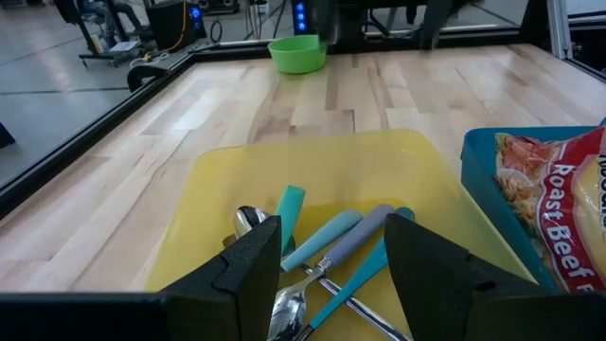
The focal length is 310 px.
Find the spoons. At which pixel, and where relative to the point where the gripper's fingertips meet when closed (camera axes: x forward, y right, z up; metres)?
(326, 241), offset (0.119, 0.005, -0.031)

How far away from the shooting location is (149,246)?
10.51 inches

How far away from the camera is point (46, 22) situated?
5139mm

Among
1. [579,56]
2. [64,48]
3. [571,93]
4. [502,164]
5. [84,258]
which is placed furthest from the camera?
[64,48]

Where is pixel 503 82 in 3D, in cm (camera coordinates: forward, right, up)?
(47.9, 31.2, 14.3)

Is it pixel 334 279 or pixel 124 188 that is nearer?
pixel 334 279

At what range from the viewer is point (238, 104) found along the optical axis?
50.2 centimetres

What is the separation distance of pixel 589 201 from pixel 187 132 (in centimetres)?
42.9

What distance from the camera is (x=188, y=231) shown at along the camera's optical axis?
0.694ft

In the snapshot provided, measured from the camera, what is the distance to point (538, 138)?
9.05 inches

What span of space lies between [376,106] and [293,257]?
299mm

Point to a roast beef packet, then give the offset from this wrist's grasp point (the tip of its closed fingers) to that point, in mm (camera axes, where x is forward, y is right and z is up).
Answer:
[559, 189], offset (59, 131, 10)

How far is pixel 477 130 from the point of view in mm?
242

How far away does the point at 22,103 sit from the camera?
10.510 feet

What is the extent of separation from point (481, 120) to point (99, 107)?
11.275ft

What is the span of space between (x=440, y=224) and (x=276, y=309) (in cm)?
13.1

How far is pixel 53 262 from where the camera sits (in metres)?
0.26

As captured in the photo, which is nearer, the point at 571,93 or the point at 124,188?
the point at 124,188

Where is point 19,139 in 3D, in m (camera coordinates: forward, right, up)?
(2.536, -2.394, 0.284)
